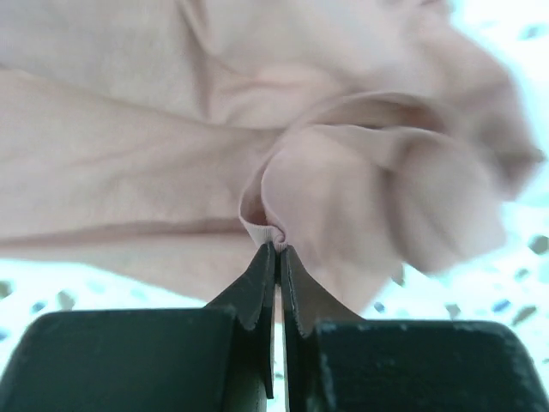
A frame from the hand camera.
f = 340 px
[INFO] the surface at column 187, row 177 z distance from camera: 0.200 metres.
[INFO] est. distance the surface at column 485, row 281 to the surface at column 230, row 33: 0.250 metres.
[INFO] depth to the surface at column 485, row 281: 0.259 metres.
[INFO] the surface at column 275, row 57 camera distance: 0.177 metres.
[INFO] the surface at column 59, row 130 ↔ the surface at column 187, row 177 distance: 0.073 metres.
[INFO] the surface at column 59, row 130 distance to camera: 0.184 metres.
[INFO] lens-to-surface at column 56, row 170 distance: 0.191 metres.
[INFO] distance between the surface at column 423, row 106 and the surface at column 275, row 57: 0.086 metres.
